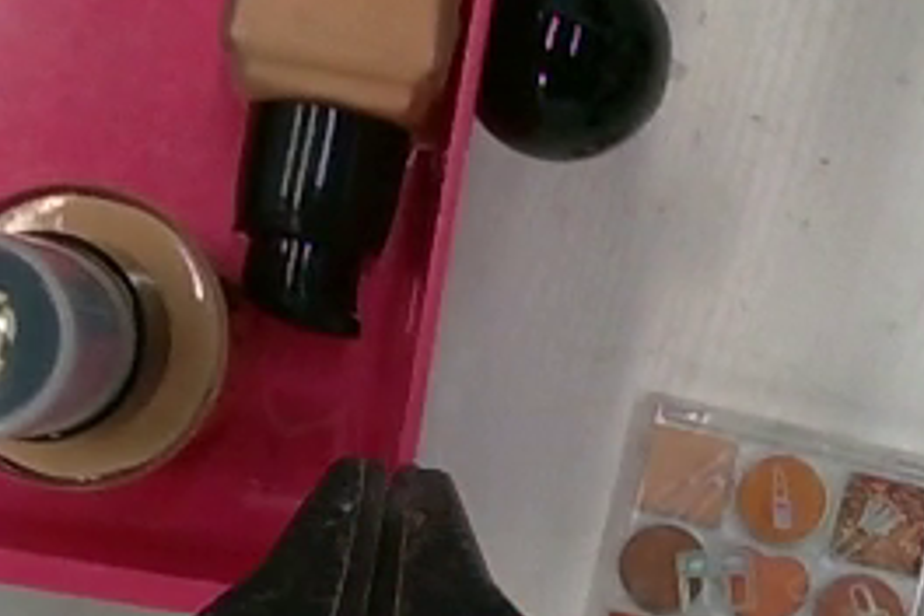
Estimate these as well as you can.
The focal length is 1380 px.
[request] What's the overall length of the dark cap at pixel (323, 166)? Roughly is fine. Don't use digits.
[reply] Thirty-one millimetres
[request] how far away is the black knob at pixel (575, 85) from the dark cap at pixel (323, 166)
Roughly is fine. Don't use digits.
[reply] Thirty-seven millimetres
[request] The dark cap at pixel (323, 166) width? Roughly is fine. Don't use digits.
[reply] Twenty-two millimetres
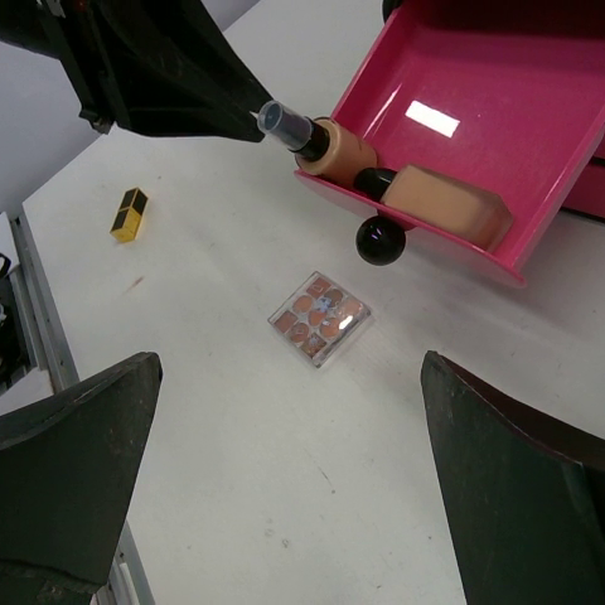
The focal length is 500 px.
[request] The palette at pixel (320, 314) width? Roughly is fine. Don't use digits.
[reply] Sixty-seven millimetres
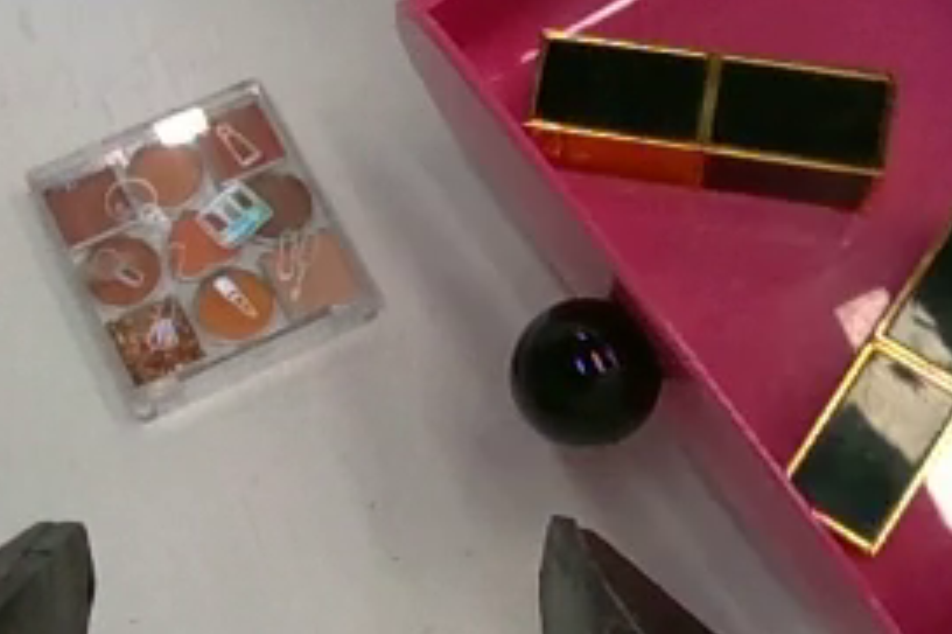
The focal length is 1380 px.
[request] The square palette at pixel (208, 250) width? Roughly is fine. Don't use digits.
[reply] Sixty-seven millimetres
